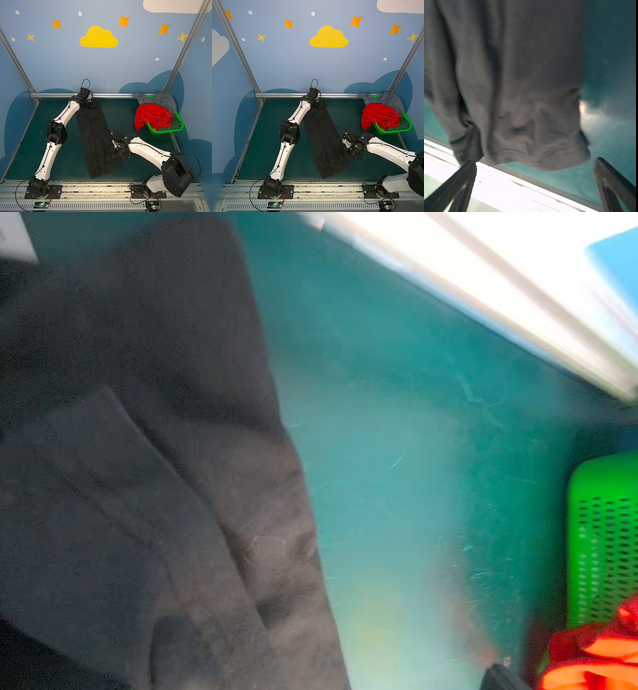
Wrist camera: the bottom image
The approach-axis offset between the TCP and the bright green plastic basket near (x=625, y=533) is 19.1 cm.
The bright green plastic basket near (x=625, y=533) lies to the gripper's right.
